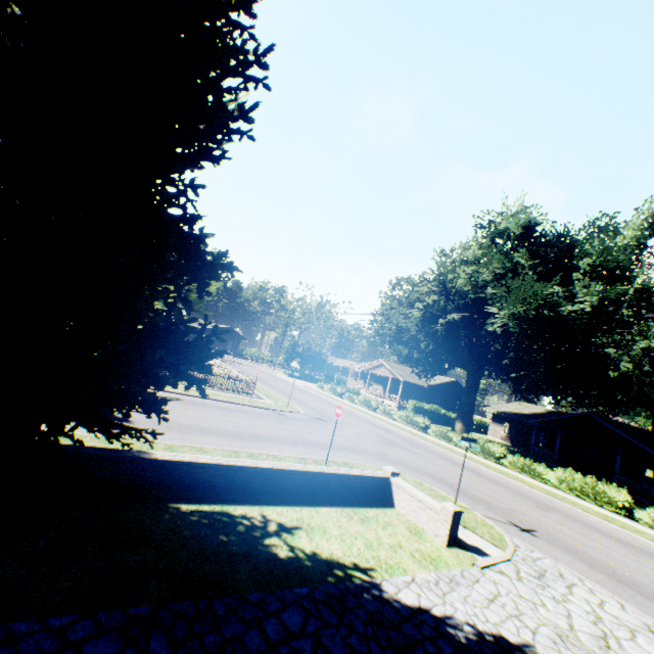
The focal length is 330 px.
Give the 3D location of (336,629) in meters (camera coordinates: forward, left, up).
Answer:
(4.96, -0.15, -4.60)

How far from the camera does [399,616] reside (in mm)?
5602

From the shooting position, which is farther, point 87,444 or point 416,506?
point 416,506

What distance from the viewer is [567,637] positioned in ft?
20.6

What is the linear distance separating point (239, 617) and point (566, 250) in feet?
122

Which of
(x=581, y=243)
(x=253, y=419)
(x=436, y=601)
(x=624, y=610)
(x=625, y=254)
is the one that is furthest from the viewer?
(x=581, y=243)

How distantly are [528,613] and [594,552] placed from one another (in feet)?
23.0

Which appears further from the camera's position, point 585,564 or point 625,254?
point 625,254

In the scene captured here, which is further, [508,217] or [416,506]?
[508,217]

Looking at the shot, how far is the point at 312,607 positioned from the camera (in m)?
5.28

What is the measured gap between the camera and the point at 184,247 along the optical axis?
5820 mm

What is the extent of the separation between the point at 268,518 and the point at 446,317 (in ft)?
78.2

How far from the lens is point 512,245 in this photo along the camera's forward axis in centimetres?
2991

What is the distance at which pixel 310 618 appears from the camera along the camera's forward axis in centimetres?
504

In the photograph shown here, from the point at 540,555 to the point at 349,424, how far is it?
15.1m

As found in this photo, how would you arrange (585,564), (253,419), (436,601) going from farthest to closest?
(253,419) > (585,564) > (436,601)

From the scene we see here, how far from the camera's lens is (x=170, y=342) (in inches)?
201

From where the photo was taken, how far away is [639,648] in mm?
6430

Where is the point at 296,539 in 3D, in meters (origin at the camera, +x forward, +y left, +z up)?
(7.14, 0.66, -4.63)

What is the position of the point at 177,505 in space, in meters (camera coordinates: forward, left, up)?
(7.20, 3.30, -3.93)

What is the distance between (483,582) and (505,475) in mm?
15089

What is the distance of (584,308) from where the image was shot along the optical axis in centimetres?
2375

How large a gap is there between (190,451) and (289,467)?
3.44 metres
